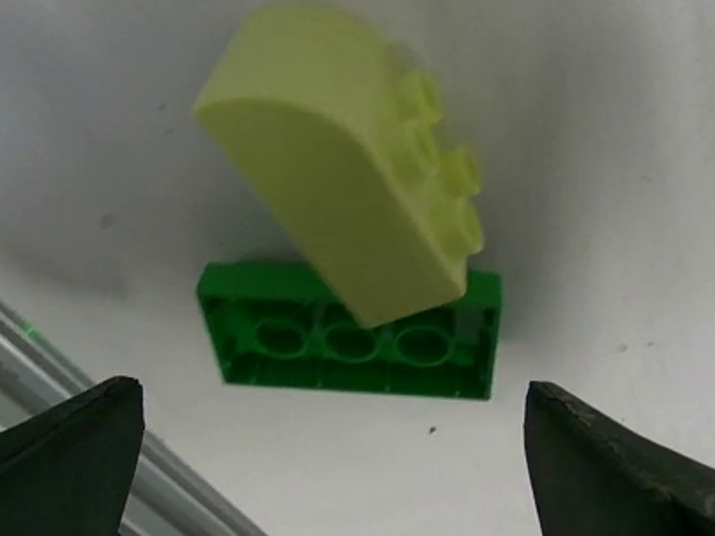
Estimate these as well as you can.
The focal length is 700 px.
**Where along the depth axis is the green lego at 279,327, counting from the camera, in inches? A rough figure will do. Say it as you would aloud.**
six inches

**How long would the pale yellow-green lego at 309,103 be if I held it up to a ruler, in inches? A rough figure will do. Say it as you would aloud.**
two inches

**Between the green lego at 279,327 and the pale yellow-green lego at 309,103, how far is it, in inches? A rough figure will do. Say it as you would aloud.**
three inches

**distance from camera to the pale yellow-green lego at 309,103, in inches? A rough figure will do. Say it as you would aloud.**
four inches

